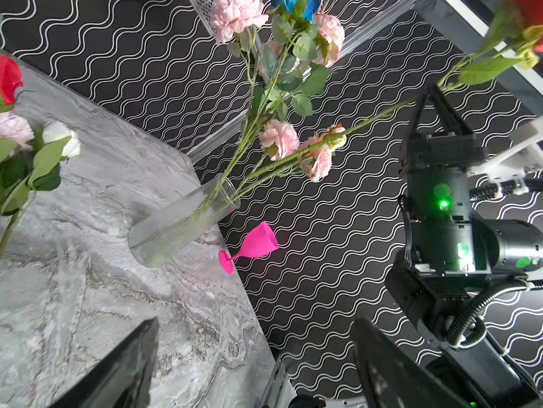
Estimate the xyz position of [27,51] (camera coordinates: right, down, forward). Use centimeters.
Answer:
(-45.6, -26.5, 38.1)

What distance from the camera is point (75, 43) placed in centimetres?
41.3

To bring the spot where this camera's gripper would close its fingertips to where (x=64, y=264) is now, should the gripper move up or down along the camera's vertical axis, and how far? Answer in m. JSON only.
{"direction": "down", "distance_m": 0.027}

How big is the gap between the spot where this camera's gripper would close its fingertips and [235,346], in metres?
0.521

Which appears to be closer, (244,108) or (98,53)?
(98,53)

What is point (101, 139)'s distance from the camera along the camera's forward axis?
0.441 meters

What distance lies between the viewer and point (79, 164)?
0.365 meters

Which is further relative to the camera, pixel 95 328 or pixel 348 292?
pixel 348 292

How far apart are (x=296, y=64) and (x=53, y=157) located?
373mm

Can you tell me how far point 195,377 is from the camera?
0.396 m

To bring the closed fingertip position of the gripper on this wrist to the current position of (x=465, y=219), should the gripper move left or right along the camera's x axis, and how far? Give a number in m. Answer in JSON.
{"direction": "right", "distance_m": 0.213}

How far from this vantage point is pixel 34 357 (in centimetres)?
22.1

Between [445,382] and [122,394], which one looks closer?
[122,394]

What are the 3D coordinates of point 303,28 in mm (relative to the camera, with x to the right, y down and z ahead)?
(45, -229, 309)

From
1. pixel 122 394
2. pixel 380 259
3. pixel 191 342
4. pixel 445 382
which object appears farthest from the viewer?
pixel 380 259

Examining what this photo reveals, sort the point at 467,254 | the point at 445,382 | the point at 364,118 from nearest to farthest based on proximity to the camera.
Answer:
the point at 467,254 → the point at 445,382 → the point at 364,118

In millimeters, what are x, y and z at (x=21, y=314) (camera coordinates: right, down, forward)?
(-257, 106, 224)

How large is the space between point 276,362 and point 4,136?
29.07 inches

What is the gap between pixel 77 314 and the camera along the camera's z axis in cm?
27.1

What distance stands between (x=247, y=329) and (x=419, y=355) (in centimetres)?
45.6

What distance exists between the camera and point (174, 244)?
41.1 cm

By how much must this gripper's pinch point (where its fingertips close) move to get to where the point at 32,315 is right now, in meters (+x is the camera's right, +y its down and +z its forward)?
(-0.246, 0.064, 0.135)

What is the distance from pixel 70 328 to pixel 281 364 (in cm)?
60.4

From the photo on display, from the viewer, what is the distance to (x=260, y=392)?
0.546m

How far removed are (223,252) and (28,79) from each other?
1.818 ft

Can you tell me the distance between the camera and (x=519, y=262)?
0.883 ft

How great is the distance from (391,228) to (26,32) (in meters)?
0.916
